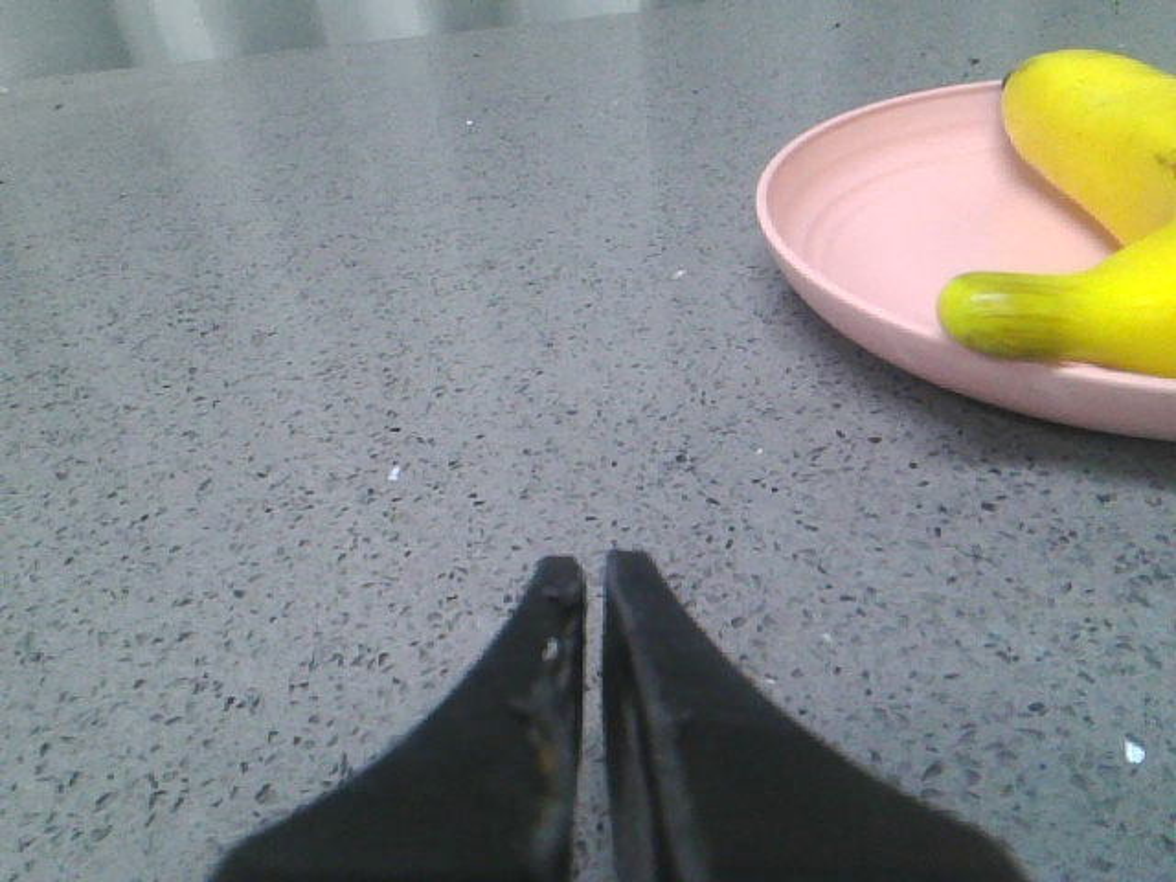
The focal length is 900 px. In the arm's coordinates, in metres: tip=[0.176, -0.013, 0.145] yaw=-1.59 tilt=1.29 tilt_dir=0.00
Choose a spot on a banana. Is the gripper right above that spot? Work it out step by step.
Banana: pixel (1085, 302)
Going straight down, the gripper lands at: (594, 832)
Offset right in the picture ≈ 0.096 m
Offset up in the picture ≈ 0.079 m
Picture right, in the arm's axes = (cos(yaw), sin(yaw)) = (cos(-1.59), sin(-1.59)) = (-0.019, -1.000)
Picture up, in the arm's axes = (-sin(yaw), cos(yaw)) = (1.000, -0.019)
Move = offset right * picture right + offset up * picture up = 0.096 * (-0.019, -1.000) + 0.079 * (1.000, -0.019) = (0.077, -0.098) m
New position = tip + move = (0.176, -0.013) + (0.077, -0.098) = (0.253, -0.111) m
Length of the move = sqrt(0.077^2 + (-0.098)^2) = 0.125 m
Lined up (within 0.02 m)? 0.125 >= 0.02, so no
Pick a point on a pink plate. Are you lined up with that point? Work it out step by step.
Pink plate: pixel (881, 221)
Going straight down, the gripper lands at: (594, 832)
Offset right in the picture ≈ 0.095 m
Offset up in the picture ≈ 0.202 m
Picture right, in the arm's axes = (cos(yaw), sin(yaw)) = (cos(-1.59), sin(-1.59)) = (-0.019, -1.000)
Picture up, in the arm's axes = (-sin(yaw), cos(yaw)) = (1.000, -0.019)
Move = offset right * picture right + offset up * picture up = 0.095 * (-0.019, -1.000) + 0.202 * (1.000, -0.019) = (0.200, -0.099) m
New position = tip + move = (0.176, -0.013) + (0.200, -0.099) = (0.376, -0.112) m
Length of the move = sqrt(0.200^2 + (-0.099)^2) = 0.223 m
Lined up (within 0.02 m)? 0.223 >= 0.02, so no
